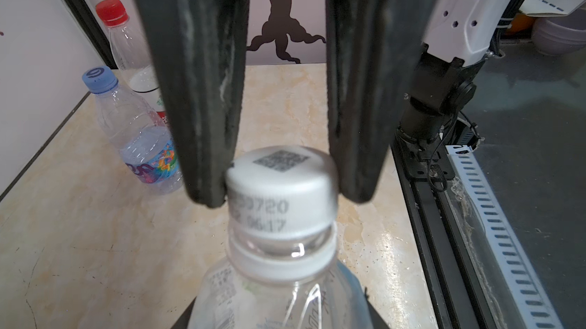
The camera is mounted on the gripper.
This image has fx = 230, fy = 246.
Q: Can I get the width of the white cap seen at (282, 179)?
A: That'd be about 2.9 cm.
